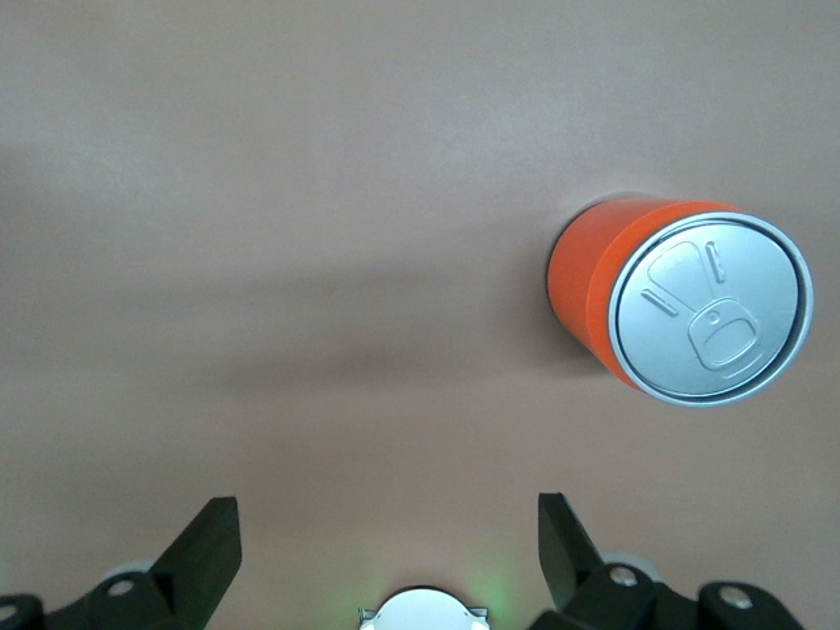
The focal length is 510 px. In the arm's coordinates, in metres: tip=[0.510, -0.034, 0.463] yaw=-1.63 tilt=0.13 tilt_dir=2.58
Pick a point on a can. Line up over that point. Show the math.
Can: pixel (687, 294)
Going straight down, the gripper lands at: (433, 280)
Gap right in the picture ≈ 0.210 m
Gap up in the picture ≈ 0.018 m, ignoring height (the point only appears below the landing spot because of the viewpoint)
Picture right, in the arm's axes = (cos(yaw), sin(yaw)) = (cos(-1.63), sin(-1.63)) = (-0.059, -0.998)
Picture up, in the arm's axes = (-sin(yaw), cos(yaw)) = (0.998, -0.059)
Move = gap right * picture right + gap up * picture up = 0.210 * (-0.059, -0.998) + 0.018 * (0.998, -0.059) = (0.006, -0.211) m
New position = tip + move = (0.510, -0.034) + (0.006, -0.211) = (0.516, -0.245) m
Distance to move = sqrt(0.006^2 + (-0.211)^2) = 0.211 m
Lined up before the move (within 0.02 m)? 0.211 >= 0.02, so no
